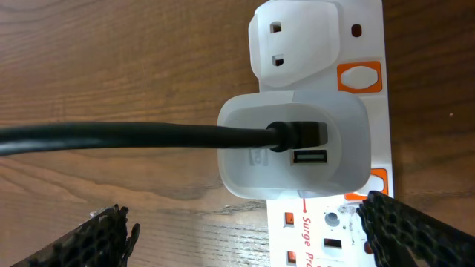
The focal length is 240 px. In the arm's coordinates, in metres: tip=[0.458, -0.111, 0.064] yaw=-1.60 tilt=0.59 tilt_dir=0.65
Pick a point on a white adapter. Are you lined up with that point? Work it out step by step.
White adapter: at (323, 170)
Spot straight below the gripper: (251, 206)
Gap right in the image ≈ 0.032 m
Gap up in the image ≈ 0.020 m
Image right, in the arm's axes = (cos(yaw), sin(yaw)) = (cos(-1.60), sin(-1.60)) = (-0.029, -1.000)
Image up, in the arm's axes = (-sin(yaw), cos(yaw)) = (1.000, -0.029)
Move = gap right · image right + gap up · image up = 0.032 · (-0.029, -1.000) + 0.020 · (1.000, -0.029) = (0.019, -0.033) m
Target = tip + move = (0.458, -0.111) + (0.019, -0.033) = (0.477, -0.144) m
Length of the move = √(0.019² + (-0.033)²) = 0.038 m
Lined up (within 0.02 m)? 0.038 ≥ 0.02, so no
